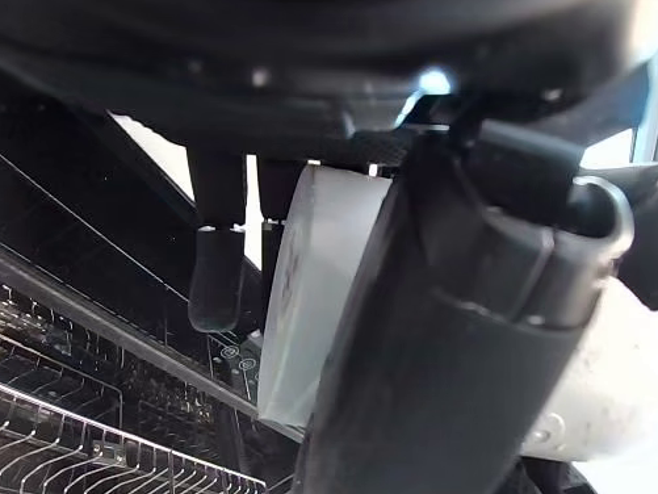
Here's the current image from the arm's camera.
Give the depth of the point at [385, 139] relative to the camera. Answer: 76 millimeters
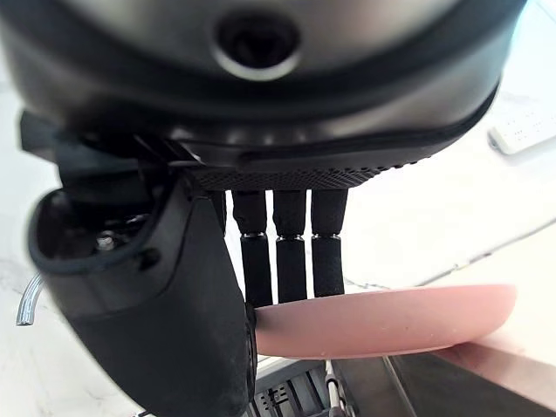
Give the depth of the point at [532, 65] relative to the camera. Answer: 524 millimeters
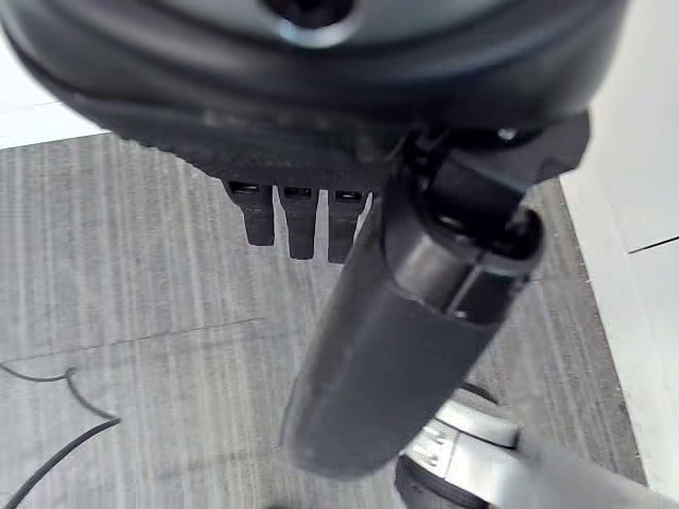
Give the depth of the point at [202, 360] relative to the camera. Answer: 617 millimeters
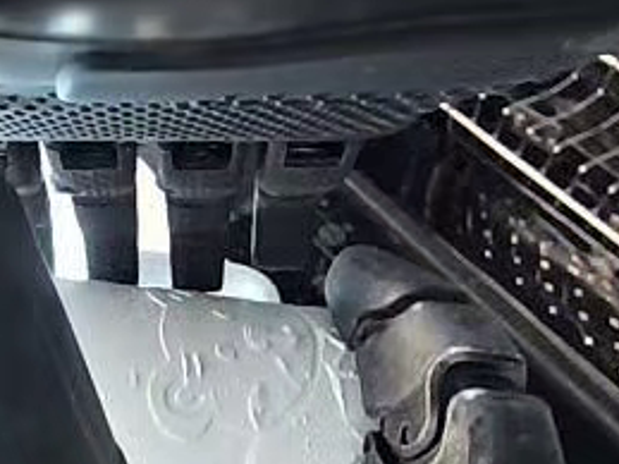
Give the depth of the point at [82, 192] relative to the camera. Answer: 129 millimeters
